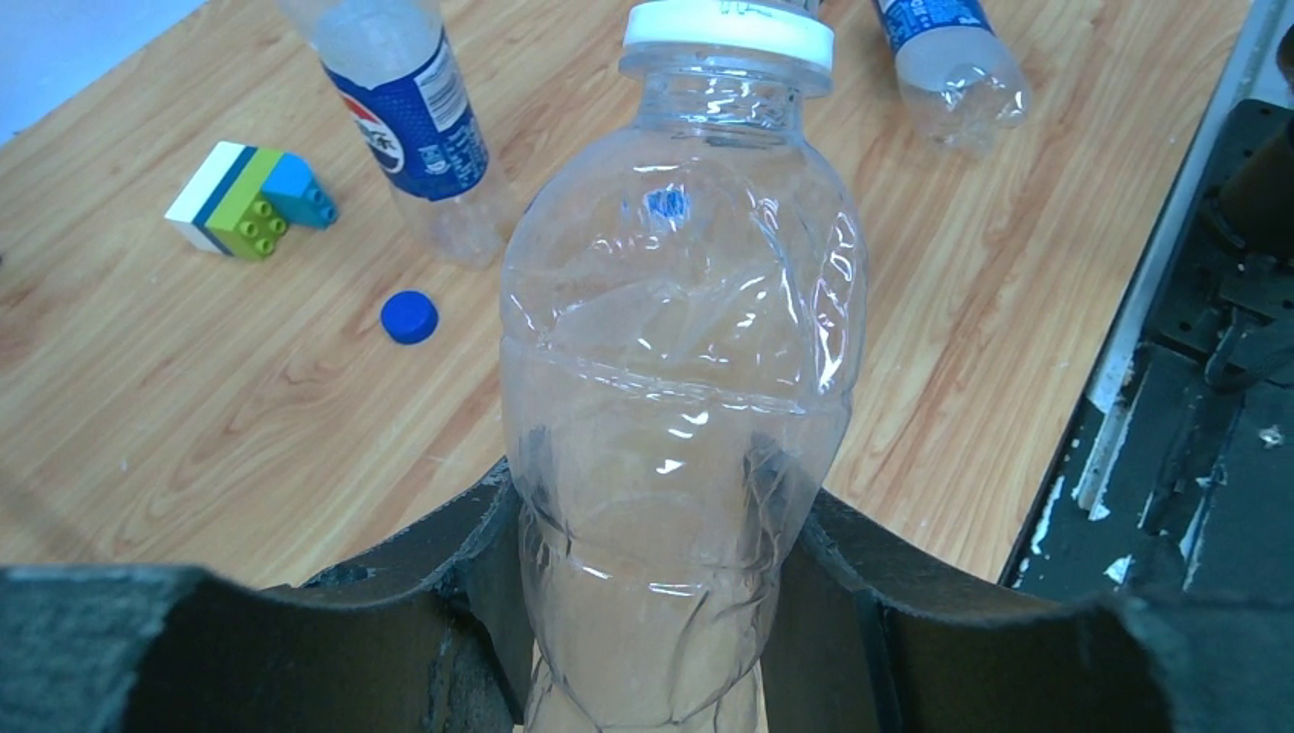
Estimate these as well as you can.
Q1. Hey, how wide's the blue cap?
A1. 1.2 inches

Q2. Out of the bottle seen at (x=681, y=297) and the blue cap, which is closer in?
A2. the bottle

